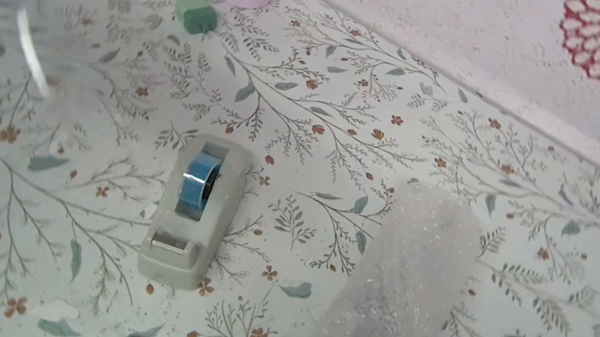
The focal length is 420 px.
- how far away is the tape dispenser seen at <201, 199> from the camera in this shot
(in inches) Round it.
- Roughly 14 in from the viewpoint.
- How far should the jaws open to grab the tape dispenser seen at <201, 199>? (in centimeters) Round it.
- Somewhere near 6 cm.
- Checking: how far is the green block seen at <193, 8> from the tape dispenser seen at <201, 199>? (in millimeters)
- It comes to 294 mm.
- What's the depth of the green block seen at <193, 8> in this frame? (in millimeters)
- 555 mm, roughly.
